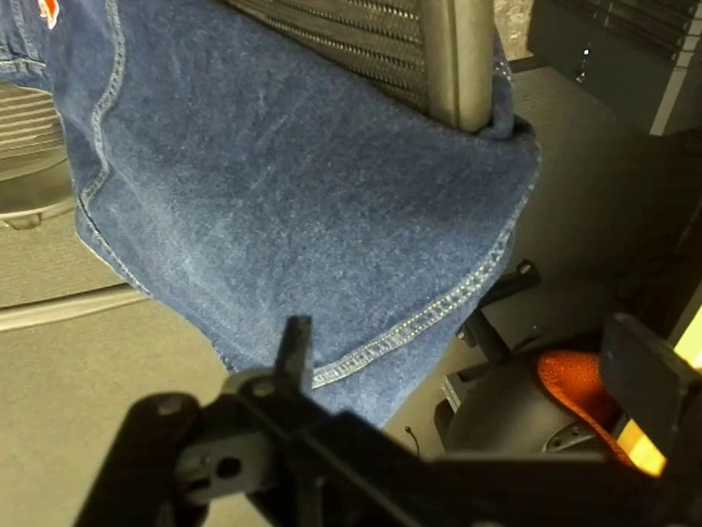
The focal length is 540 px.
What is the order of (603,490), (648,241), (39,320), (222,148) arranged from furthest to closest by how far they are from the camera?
(648,241), (39,320), (222,148), (603,490)

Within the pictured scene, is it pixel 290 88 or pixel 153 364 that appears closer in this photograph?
pixel 290 88

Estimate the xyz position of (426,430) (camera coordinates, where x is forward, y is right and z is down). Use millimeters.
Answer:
(2552, 360, 792)

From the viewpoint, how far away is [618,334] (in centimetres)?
14.8

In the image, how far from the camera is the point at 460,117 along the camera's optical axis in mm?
216

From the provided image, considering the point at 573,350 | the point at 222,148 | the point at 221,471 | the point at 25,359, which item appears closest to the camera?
the point at 221,471

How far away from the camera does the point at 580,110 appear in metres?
1.42

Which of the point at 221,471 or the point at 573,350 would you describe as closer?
the point at 221,471

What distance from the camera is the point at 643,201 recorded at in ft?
5.66

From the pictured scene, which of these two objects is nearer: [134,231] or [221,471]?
[221,471]

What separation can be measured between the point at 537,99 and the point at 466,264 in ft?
4.11

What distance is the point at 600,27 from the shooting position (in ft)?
3.30

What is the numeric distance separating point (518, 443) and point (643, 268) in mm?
1032

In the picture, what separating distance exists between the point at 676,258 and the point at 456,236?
1.86 metres

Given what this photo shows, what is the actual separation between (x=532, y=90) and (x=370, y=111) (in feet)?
4.11

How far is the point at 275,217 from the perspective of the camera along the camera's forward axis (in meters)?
0.30

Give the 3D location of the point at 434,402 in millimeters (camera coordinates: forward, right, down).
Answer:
(2402, 375, 621)

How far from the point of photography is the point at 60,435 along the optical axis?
176.4cm

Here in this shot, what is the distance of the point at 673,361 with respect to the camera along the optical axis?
0.13m

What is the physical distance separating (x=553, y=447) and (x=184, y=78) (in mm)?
1137

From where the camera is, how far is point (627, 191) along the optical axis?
5.490 feet

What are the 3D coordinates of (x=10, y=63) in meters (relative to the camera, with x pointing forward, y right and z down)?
(0.594, -0.377, -0.222)

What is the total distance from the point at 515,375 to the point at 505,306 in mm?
640
